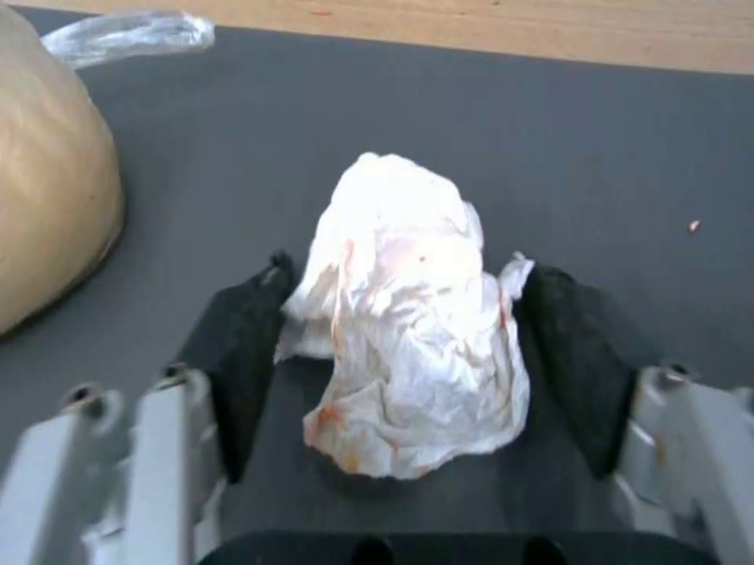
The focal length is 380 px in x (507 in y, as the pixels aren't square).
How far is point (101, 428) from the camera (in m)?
0.07
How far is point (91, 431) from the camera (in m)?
0.07
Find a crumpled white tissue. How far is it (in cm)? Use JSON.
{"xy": [411, 330], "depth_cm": 8.7}
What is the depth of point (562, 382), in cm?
9.7
